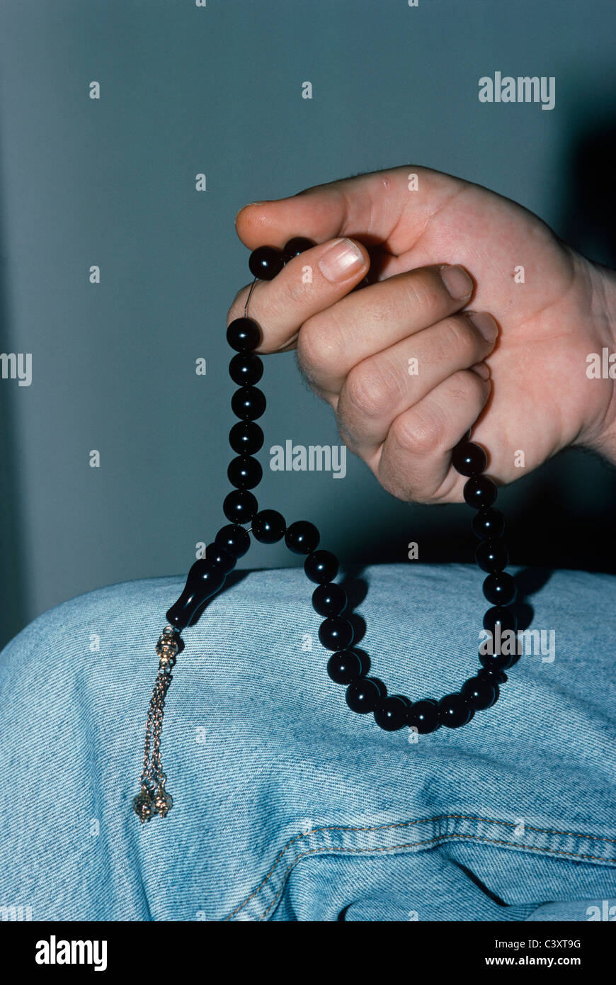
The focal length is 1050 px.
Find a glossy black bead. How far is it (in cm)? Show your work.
Pixel: (196, 592)
Edge pixels: (172, 626), (214, 565)
Span in pixels = √((214 − 172)² + (626 − 565)²) = 74 px
Real span ≈ 2.2 cm
Distance = focal length × real span ÷ span in pixels = 1050 × 2.2 ÷ 74 = 31.2 cm
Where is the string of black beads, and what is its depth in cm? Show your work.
Pixel: (328, 563)
Edge pixels: (229, 327), (466, 721)
Span in pixels = √((466 − 229)² + (721 − 327)²) = 460 px
Real span ≈ 14.5 cm
Distance = focal length × real span ÷ span in pixels = 1050 × 14.5 ÷ 460 = 33.1 cm
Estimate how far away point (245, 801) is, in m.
0.282
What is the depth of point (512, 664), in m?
0.316
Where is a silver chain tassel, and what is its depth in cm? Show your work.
Pixel: (153, 763)
Edge pixels: (149, 818), (168, 626)
Span in pixels = √((168 − 149)² + (818 − 626)²) = 193 px
Real span ≈ 5.3 cm
Distance = focal length × real span ÷ span in pixels = 1050 × 5.3 ÷ 193 = 28.8 cm
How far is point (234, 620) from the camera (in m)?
0.317
